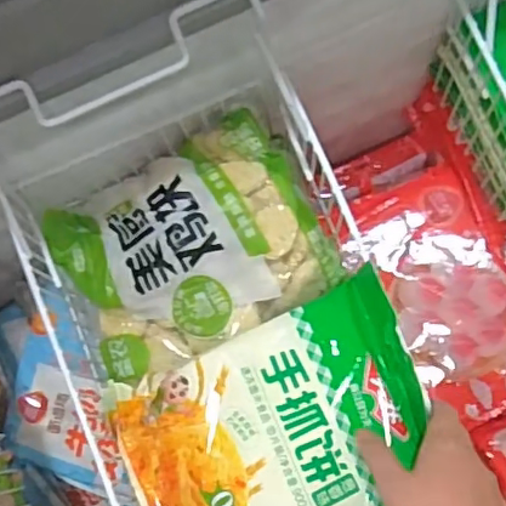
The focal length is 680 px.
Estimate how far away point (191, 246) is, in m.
0.603
